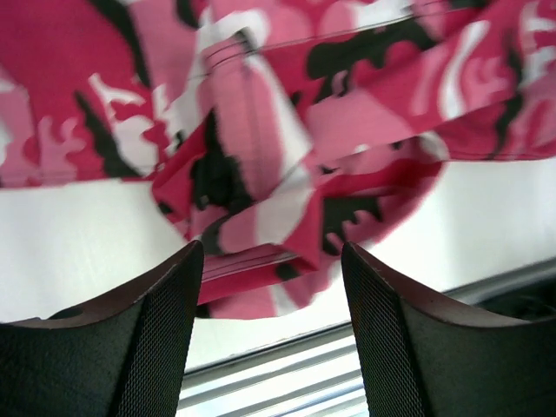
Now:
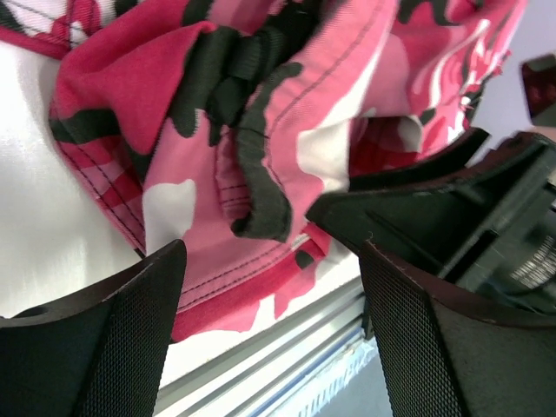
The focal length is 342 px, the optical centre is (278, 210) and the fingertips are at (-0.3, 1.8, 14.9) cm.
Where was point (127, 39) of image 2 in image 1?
[173, 168]
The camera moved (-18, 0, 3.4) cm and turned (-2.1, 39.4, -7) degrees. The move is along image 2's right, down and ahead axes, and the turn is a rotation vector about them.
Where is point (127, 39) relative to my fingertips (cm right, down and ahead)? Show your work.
Match in image 1: (173, 168)
Lens distortion: small
Without the rotation = (173, 168) rotated by (2.1, -39.4, 7) degrees = (-225, 76)
Shift in x = -225 − 127 = -352 px
Pixels from centre = -225 − 278 = -503 px
Depth = (focal length × move right − pixels from centre × move ahead) / shift = (342 × (-18) − (-503) × 3.4) / (-352) = (-6156 − (-1710.2)) / (-352) = -4445.8 / (-352) = 12.6 cm
Right of the camera ≈ -5.7 cm
Down from the camera ≈ -6.4 cm
Offset = (right, down, depth) − fingertips = (-5.7, -6.4, 12.6) − (-0.3, 1.8, 14.9) = (-5.4, -8.2, -2.3) cm
If I closed now, would that point be between the fingertips? no
